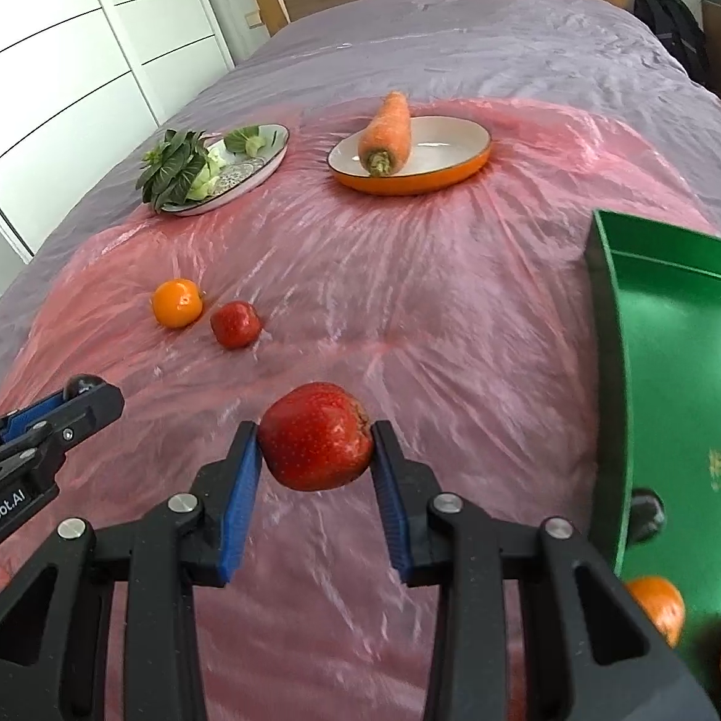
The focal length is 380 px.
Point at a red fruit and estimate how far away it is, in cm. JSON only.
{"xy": [313, 435], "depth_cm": 10.1}
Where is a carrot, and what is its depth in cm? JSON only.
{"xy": [385, 143], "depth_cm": 30.4}
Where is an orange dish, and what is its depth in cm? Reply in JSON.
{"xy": [449, 148], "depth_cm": 32.5}
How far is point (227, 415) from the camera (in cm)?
20.9
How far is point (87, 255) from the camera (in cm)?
37.7
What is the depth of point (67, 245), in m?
0.48
